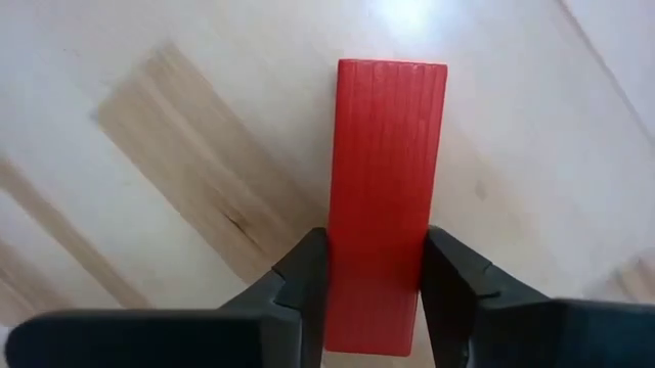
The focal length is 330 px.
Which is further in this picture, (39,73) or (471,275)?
(39,73)

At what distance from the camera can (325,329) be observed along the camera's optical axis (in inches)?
3.83

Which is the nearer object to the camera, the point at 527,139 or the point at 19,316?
the point at 527,139

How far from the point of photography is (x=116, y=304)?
0.371ft

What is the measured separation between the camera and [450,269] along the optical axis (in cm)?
7.5

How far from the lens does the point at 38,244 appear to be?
0.11 m

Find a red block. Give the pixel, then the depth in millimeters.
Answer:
(384, 184), 86 millimeters

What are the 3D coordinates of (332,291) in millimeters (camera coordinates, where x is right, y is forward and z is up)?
(0, 94, -30)

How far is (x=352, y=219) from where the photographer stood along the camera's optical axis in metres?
0.09

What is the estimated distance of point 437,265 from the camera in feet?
0.27

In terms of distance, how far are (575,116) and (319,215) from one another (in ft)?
0.26

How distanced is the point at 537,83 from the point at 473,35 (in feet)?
0.07

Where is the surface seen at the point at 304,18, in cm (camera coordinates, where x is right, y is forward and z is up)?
(-0.8, 9.1, 4.6)

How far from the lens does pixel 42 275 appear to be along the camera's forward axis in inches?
4.41

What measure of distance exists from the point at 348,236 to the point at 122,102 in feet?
0.26

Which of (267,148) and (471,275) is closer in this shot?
(471,275)

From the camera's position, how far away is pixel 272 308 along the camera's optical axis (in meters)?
0.06

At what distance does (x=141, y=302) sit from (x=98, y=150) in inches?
2.06
